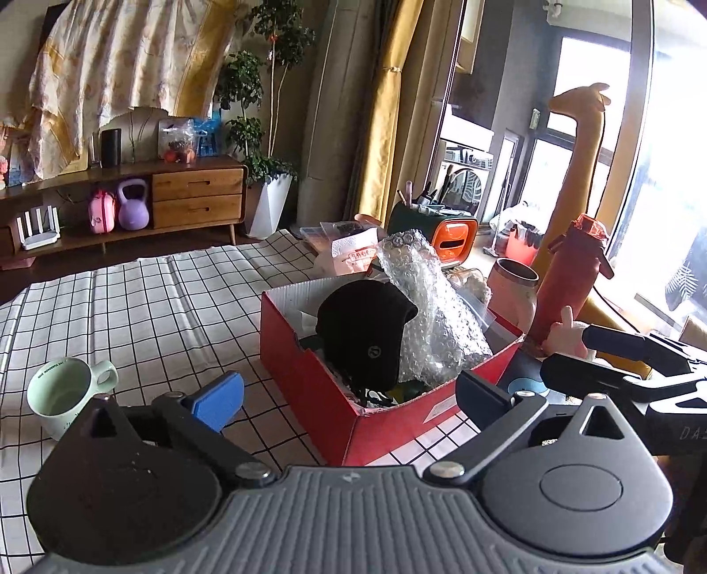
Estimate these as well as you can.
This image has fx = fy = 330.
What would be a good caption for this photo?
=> A robot gripper faces an open red box holding a black cap and bubble wrap on a checked cloth.
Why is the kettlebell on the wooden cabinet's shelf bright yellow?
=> The kettlebell on the shelf is actually purple, not yellow.
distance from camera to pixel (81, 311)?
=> 0.4 m
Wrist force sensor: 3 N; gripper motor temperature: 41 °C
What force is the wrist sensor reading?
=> 3 N
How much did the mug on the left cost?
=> The photo can't tell me that.
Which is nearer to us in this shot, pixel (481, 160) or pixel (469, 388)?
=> pixel (469, 388)
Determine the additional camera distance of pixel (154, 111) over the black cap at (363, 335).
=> 1.1 m
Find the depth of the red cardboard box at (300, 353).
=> 0.3 m
